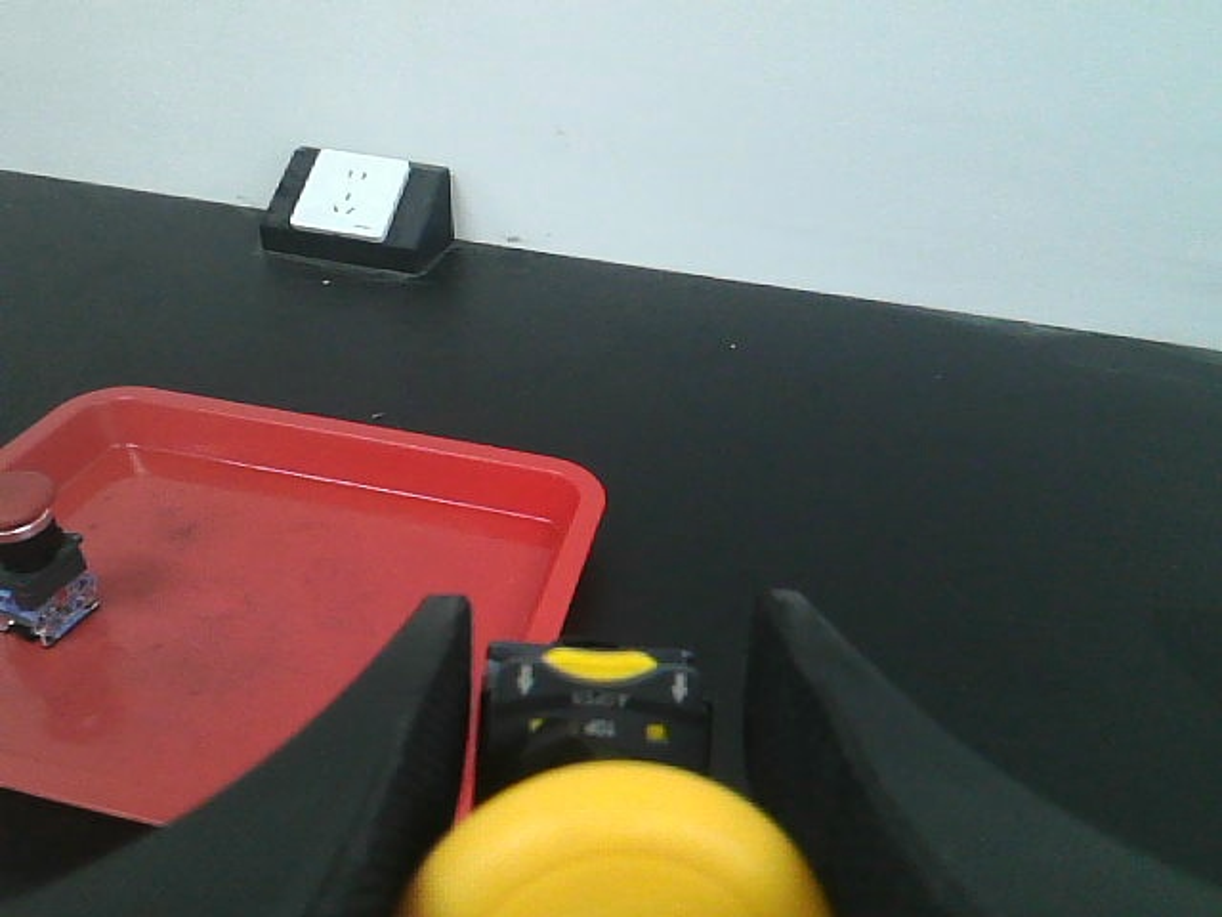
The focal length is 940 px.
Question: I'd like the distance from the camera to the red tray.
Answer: Roughly 19.9in

